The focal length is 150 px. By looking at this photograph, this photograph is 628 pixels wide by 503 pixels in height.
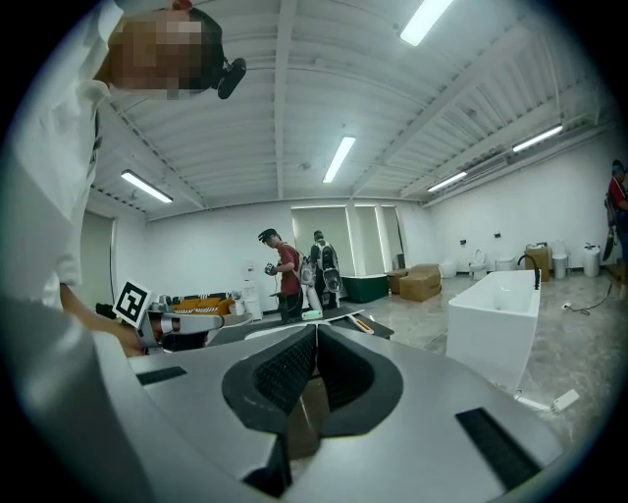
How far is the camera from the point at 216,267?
3.157m

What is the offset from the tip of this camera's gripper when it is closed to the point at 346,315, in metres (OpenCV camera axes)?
(0.175, 0.295, 0.663)

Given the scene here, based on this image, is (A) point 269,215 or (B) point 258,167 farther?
(A) point 269,215

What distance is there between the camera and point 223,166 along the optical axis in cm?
213.5

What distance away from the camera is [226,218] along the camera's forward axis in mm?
3295

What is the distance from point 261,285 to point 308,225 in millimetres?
1931

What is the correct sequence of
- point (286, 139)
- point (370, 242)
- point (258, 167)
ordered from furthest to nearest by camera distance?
point (370, 242)
point (258, 167)
point (286, 139)

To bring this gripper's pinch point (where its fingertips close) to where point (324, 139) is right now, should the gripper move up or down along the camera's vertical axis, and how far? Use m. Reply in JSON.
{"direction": "up", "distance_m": 1.822}

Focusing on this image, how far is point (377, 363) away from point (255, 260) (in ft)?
11.988

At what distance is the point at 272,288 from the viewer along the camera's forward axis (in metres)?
3.434

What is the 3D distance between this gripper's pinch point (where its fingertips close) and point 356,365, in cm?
4.7

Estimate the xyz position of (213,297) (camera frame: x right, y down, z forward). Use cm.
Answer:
(-243.2, 105.5, 301.2)

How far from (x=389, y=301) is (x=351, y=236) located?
1.990 metres

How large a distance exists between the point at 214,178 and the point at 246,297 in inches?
100.45

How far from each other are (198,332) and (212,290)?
3.784 m

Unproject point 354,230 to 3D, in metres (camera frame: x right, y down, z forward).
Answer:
(1.092, -0.630, 4.098)

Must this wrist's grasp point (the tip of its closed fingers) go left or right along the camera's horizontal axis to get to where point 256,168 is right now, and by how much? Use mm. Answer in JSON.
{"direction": "left", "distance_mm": 1105}

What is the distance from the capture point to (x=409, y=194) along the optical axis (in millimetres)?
3869

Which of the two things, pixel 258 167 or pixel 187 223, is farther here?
pixel 187 223

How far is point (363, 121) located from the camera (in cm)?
164.9

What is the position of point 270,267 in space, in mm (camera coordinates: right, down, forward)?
(-489, 161, 1530)

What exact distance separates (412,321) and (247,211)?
160.94 inches

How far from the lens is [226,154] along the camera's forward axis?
189.0cm

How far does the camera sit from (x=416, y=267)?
10.116 feet

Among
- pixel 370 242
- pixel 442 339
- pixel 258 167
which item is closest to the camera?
pixel 442 339

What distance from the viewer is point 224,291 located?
3.155 meters

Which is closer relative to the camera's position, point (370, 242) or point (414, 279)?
point (414, 279)
